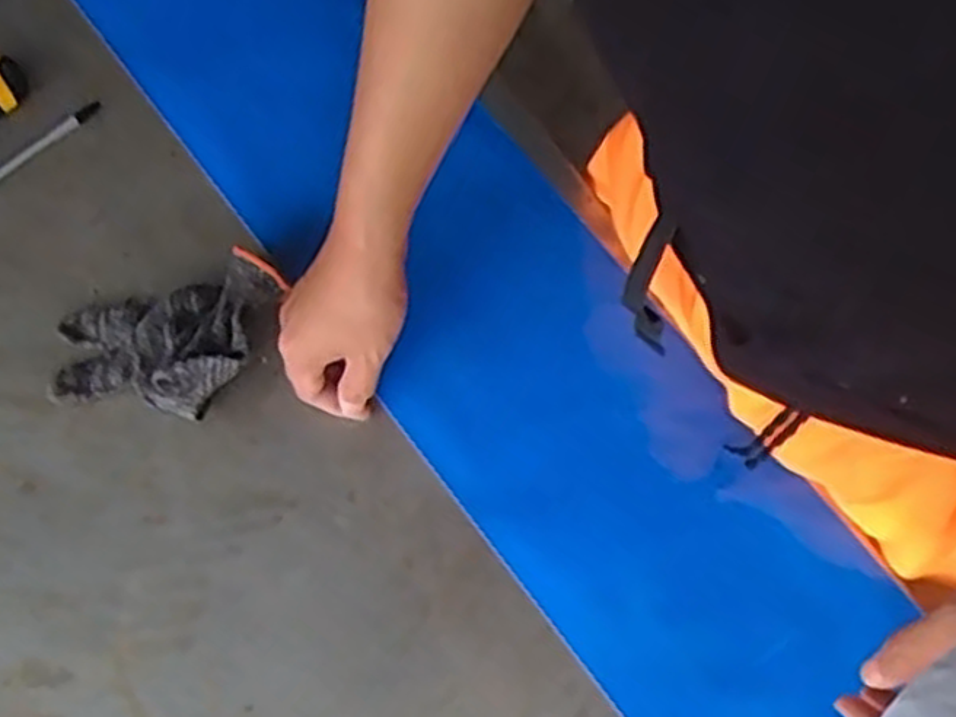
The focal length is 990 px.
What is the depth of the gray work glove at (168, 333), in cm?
68.9
